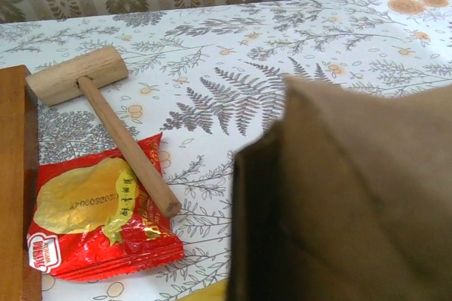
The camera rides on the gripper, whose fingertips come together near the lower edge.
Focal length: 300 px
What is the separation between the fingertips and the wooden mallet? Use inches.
9.0 inches.

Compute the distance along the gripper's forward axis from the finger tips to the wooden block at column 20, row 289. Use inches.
1.4 inches.

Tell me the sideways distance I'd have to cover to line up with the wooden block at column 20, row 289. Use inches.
Left: 4.3 inches.

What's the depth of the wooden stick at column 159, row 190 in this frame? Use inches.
6.6 inches.

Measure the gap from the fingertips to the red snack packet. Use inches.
3.8 inches.

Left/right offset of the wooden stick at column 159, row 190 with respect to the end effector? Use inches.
Left: 2.0 inches.

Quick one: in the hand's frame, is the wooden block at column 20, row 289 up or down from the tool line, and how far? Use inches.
Down: 1.4 inches.

